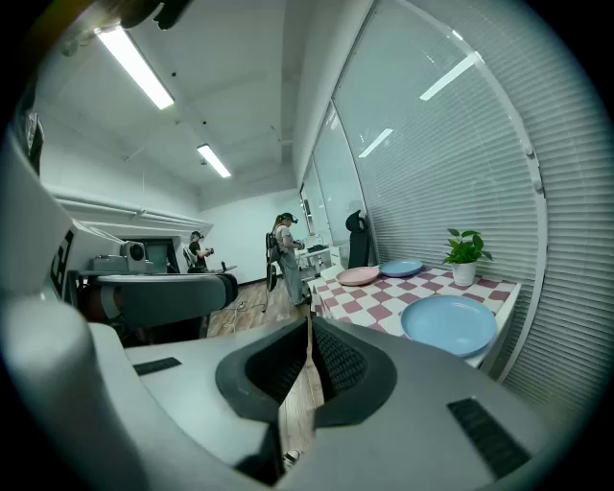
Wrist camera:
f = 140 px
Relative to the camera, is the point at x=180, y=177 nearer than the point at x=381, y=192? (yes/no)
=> No
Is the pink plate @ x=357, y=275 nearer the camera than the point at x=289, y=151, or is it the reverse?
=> The pink plate @ x=357, y=275
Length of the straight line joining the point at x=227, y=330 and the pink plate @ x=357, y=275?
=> 2.19 m
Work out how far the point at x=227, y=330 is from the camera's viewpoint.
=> 1.89 m
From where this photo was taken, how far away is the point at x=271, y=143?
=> 2.96 m
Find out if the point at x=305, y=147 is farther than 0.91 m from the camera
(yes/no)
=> Yes
